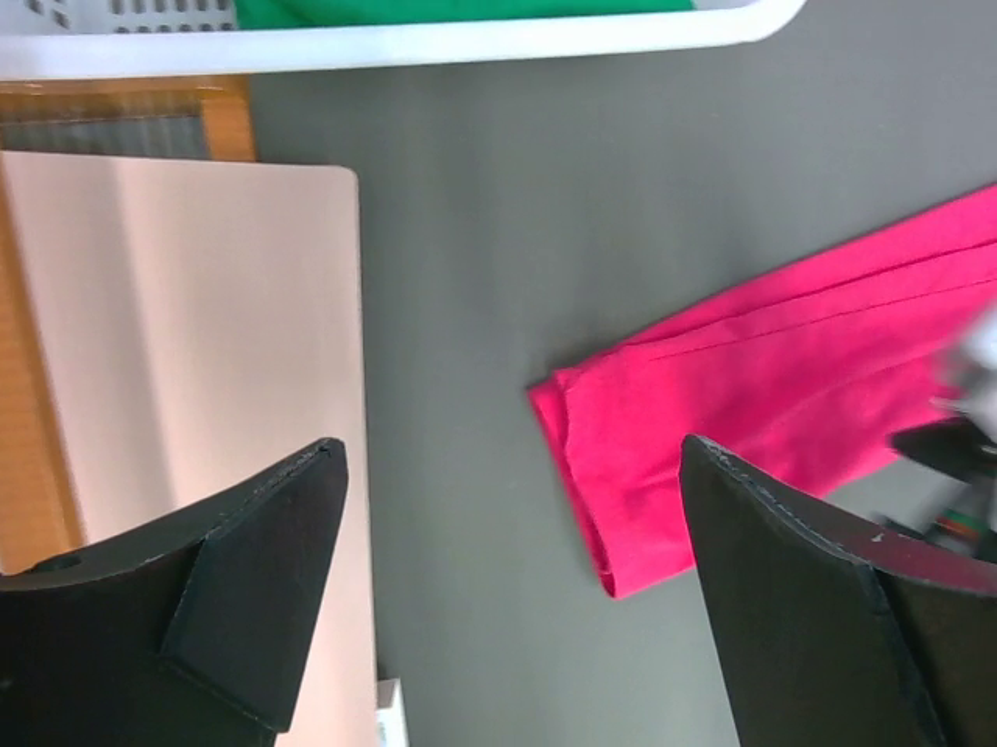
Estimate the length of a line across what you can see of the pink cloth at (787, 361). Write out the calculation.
Physical size ≈ 14.0 cm
Endpoints: (751, 283), (844, 481)
Size in pixels = √((844 − 751)² + (481 − 283)²) = 219 px
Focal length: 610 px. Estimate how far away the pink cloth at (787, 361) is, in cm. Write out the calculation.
Depth = focal length × physical size ÷ size in pixels = 610 × 14.0 ÷ 219 = 39.0 cm
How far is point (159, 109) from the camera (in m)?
0.288
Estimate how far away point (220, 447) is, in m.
0.283
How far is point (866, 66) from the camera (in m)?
0.361
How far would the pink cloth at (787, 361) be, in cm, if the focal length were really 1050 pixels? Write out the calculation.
Depth = focal length × physical size ÷ size in pixels = 1050 × 14.0 ÷ 219 = 67.1 cm
